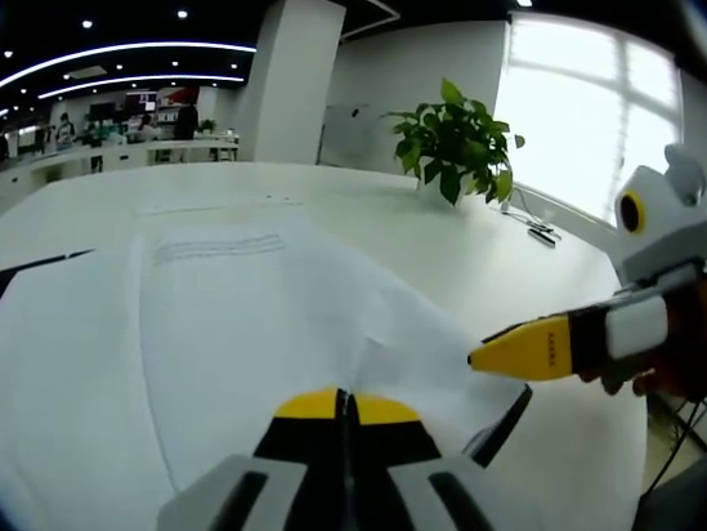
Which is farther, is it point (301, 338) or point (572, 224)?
point (572, 224)

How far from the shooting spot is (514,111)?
69.75 inches

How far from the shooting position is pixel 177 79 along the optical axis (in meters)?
4.237

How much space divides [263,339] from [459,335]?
4.72 inches

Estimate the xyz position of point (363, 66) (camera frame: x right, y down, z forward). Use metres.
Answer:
(0.159, -2.717, 2.972)

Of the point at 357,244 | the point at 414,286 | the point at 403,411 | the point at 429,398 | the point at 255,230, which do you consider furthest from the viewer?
the point at 357,244

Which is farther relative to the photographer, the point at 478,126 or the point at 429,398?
the point at 478,126

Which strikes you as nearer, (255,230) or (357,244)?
(255,230)

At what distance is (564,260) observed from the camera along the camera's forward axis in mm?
533

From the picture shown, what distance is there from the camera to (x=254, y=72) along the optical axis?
2.289 meters

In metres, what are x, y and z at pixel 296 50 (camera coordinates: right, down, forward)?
(-0.560, -2.190, 2.078)

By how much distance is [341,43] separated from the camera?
3222 mm

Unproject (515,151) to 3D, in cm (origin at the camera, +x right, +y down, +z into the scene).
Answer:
(138.9, -97.3, 186.4)

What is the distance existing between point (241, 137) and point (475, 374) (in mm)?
3174

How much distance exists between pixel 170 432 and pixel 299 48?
3.074 meters

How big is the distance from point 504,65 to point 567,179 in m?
1.203

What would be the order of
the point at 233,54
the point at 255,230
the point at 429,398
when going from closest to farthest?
the point at 429,398 → the point at 255,230 → the point at 233,54

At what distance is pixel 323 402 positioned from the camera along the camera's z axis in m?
0.090

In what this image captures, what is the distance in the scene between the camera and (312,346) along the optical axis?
0.464 ft

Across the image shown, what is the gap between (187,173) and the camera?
0.600 m

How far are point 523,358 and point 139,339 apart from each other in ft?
0.648

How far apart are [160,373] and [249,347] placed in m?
0.051

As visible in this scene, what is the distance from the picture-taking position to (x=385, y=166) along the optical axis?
287.1 centimetres
